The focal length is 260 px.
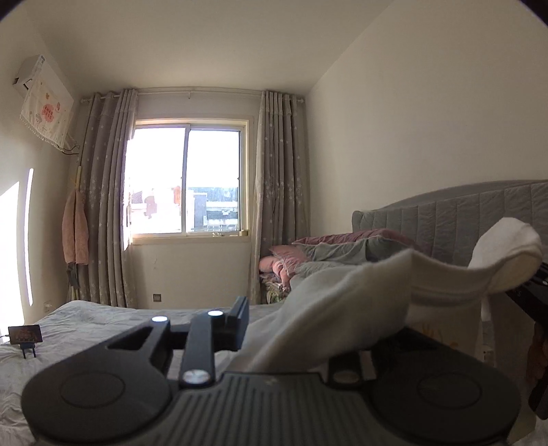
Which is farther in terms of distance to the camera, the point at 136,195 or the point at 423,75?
the point at 136,195

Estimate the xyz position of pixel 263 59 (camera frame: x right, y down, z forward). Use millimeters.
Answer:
(-69, -1758, 2021)

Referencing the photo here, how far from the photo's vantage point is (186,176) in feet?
8.571

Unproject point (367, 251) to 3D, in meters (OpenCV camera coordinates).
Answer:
(0.400, 0.043, 1.002)

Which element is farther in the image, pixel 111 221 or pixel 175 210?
pixel 175 210

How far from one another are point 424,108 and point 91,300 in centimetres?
318.2

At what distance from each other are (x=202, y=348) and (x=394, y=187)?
5.560 ft

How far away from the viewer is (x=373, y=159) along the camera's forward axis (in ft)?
5.546

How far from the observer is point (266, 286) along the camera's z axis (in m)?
2.471

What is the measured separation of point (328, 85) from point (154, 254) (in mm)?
2464

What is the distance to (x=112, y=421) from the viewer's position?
3.7 cm

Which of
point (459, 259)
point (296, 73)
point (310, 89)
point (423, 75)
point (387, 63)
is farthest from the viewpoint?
point (310, 89)

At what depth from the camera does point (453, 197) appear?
1001mm

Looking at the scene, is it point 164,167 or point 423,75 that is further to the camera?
point 164,167

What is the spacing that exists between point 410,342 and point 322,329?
0.108 ft

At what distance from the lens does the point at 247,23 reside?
150.2 cm

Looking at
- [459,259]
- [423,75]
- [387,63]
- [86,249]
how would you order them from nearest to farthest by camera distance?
[459,259], [423,75], [387,63], [86,249]

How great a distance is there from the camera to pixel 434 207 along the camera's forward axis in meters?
1.128

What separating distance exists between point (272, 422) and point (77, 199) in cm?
270.5

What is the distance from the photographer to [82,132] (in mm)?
2046

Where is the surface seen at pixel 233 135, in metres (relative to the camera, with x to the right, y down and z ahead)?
(-0.426, -1.229, 2.787)

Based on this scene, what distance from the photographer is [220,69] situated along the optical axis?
7.028 ft

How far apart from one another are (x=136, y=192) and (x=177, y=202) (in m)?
0.466
